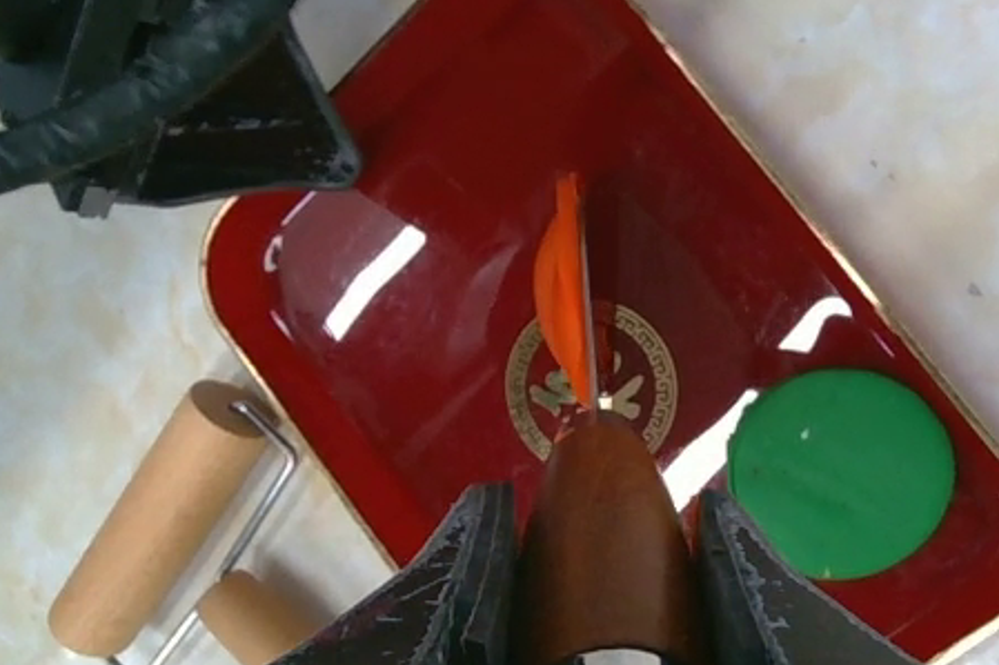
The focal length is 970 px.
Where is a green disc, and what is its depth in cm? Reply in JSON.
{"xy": [837, 443], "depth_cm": 27.1}
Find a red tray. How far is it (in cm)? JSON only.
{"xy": [523, 85], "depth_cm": 29.5}
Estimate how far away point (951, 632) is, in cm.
27.2
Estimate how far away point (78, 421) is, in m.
0.36
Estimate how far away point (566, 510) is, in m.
0.13
